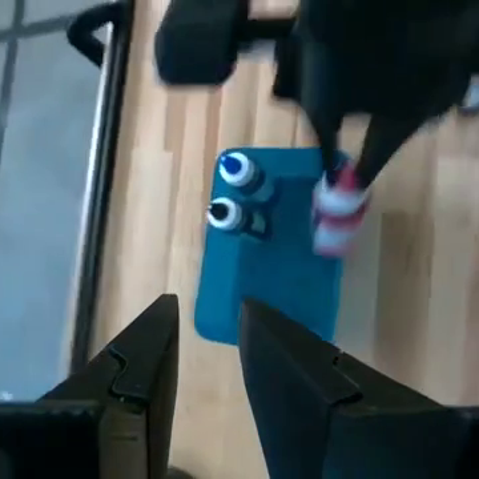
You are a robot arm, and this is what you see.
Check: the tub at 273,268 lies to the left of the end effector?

No

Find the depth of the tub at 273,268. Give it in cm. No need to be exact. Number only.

44

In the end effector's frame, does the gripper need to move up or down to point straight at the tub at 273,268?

down

